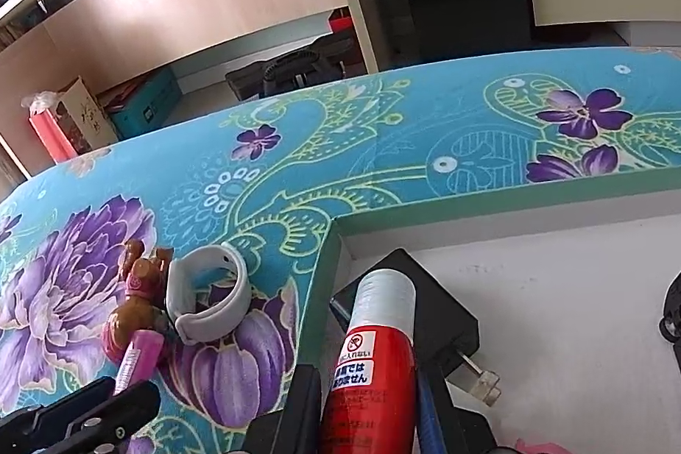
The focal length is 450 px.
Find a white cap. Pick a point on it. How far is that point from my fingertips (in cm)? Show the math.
Where the fingertips would meet: at (365, 385), depth ≈ 12.9 cm
White cap: at (386, 298), depth ≈ 13.3 cm
Ahead = object depth - fingertip depth = 13.3 - 12.9 = 0.4 cm
Right of the fingertips ≈ 0.6 cm
Down from the fingertips ≈ -2.6 cm
Distance = √(ahead² + right² + down²) = √(0.4² + 0.6² + (-2.6)²) = 2.7 cm
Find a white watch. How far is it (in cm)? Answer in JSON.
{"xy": [218, 321], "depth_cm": 22.7}
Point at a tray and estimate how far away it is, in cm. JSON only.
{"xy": [566, 271], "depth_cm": 20.0}
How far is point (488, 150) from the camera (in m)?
0.270
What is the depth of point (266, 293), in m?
0.252
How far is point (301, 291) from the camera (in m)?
0.243
